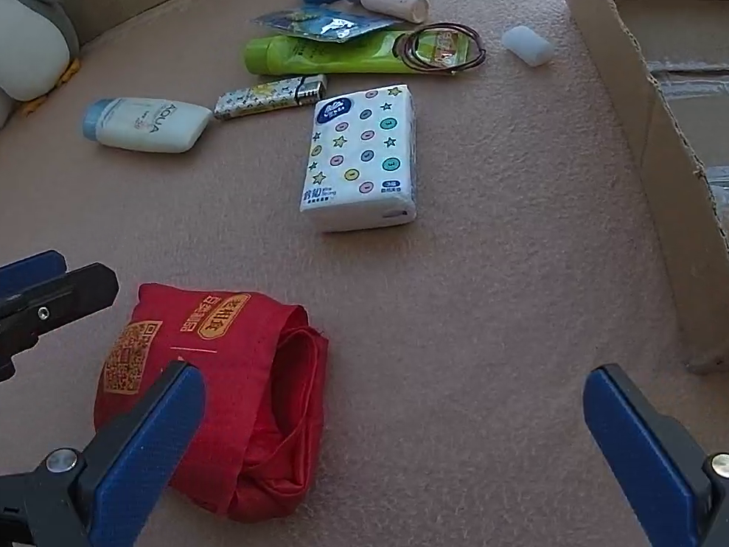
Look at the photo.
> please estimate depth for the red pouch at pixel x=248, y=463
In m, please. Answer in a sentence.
The depth of the red pouch at pixel x=248, y=463 is 0.152 m.
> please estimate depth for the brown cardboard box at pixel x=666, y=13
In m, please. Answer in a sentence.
The depth of the brown cardboard box at pixel x=666, y=13 is 0.246 m.
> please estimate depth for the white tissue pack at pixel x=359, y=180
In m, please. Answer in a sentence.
The depth of the white tissue pack at pixel x=359, y=180 is 0.212 m.
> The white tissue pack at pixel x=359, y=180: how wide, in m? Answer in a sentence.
In reality, the white tissue pack at pixel x=359, y=180 is 0.055 m wide.
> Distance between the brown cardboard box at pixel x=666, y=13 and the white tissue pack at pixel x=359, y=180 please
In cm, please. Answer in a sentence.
The distance separating the brown cardboard box at pixel x=666, y=13 and the white tissue pack at pixel x=359, y=180 is roughly 24.5 cm.
